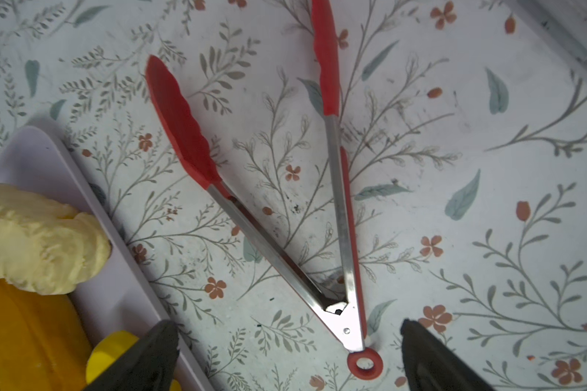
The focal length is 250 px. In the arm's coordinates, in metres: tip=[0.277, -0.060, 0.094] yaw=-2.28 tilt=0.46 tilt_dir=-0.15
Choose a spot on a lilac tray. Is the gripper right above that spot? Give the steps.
Lilac tray: at (116, 304)
Going straight down, the gripper lands at: (318, 258)
Error right in the image: about -0.180 m
Error up in the image: about -0.052 m
Image right, in the arm's axes = (cos(yaw), sin(yaw)) = (cos(-2.28), sin(-2.28)) = (-0.651, -0.759)
Image up, in the arm's axes = (-sin(yaw), cos(yaw)) = (0.759, -0.651)
Move = error right * image right + error up * image up = -0.180 * (-0.651, -0.759) + (-0.052) * (0.759, -0.651) = (0.078, 0.170) m
Target = tip + move = (0.277, -0.060) + (0.078, 0.170) = (0.355, 0.110) m
Length of the move = sqrt(0.078^2 + 0.170^2) = 0.187 m
Lined up (within 0.02 m)? 0.187 >= 0.02, so no
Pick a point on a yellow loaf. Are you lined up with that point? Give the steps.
Yellow loaf: at (38, 348)
Going straight down, the gripper lands at: (318, 258)
Error right in the image: about -0.211 m
Error up in the image: about -0.069 m
Image right, in the arm's axes = (cos(yaw), sin(yaw)) = (cos(-2.28), sin(-2.28)) = (-0.651, -0.759)
Image up, in the arm's axes = (-sin(yaw), cos(yaw)) = (0.759, -0.651)
Move = error right * image right + error up * image up = -0.211 * (-0.651, -0.759) + (-0.069) * (0.759, -0.651) = (0.085, 0.205) m
Target = tip + move = (0.277, -0.060) + (0.085, 0.205) = (0.362, 0.145) m
Length of the move = sqrt(0.085^2 + 0.205^2) = 0.222 m
Lined up (within 0.02 m)? 0.222 >= 0.02, so no
